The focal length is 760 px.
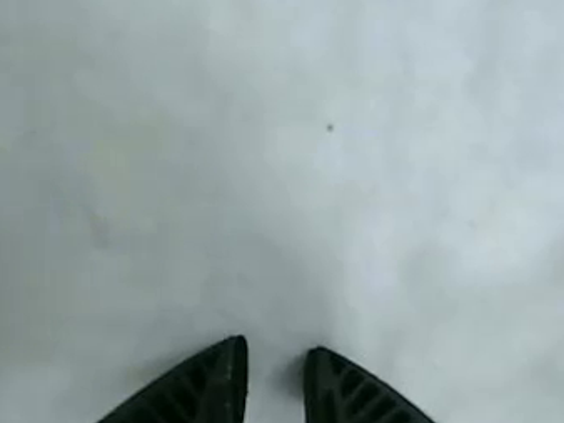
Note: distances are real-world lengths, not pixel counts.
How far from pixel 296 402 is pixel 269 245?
1.17 inches

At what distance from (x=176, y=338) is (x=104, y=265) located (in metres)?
0.017

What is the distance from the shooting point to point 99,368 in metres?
0.130

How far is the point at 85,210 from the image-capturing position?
12.2 cm

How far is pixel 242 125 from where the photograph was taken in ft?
0.391

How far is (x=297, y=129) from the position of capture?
119 millimetres

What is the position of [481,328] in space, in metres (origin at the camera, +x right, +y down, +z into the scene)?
(0.034, 0.020, 0.128)

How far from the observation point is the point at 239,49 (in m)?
0.116

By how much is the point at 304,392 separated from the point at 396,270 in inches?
1.01

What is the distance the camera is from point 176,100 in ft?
0.387

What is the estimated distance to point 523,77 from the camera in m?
0.118

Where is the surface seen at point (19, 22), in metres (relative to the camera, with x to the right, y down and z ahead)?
(-0.039, -0.028, 0.115)

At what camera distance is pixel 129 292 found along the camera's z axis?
0.414 feet

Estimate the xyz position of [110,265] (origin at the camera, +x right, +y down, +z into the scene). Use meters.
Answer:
(-0.028, 0.009, 0.125)

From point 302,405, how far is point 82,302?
42mm

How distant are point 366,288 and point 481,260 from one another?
1.9 cm

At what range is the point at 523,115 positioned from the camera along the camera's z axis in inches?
4.69

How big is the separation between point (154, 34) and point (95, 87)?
1.2cm
